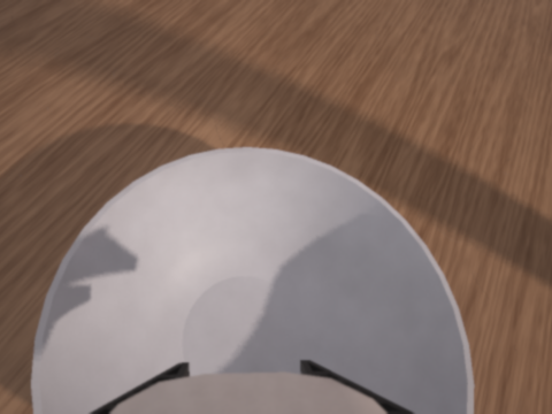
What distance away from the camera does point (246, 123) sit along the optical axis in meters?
0.301

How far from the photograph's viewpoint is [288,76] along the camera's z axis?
339mm

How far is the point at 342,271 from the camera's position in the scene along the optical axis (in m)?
0.228

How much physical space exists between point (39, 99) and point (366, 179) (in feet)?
0.934

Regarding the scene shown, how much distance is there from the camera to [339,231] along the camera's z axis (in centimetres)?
22.4

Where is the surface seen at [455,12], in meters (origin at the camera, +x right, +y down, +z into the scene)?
(0.225, -0.245, 0.452)

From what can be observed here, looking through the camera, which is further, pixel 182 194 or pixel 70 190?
pixel 70 190

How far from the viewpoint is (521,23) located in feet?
1.535

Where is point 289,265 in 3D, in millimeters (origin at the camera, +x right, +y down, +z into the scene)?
(9, 41, 238)

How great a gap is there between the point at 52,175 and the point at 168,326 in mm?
145

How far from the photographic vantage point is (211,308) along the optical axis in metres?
0.219

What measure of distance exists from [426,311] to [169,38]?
0.323 meters

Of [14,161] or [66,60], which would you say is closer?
[14,161]

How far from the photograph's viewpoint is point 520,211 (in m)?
0.319

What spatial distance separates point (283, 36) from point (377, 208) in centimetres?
25.1

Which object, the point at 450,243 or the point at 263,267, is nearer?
the point at 263,267

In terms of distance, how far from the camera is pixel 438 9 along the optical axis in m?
0.447
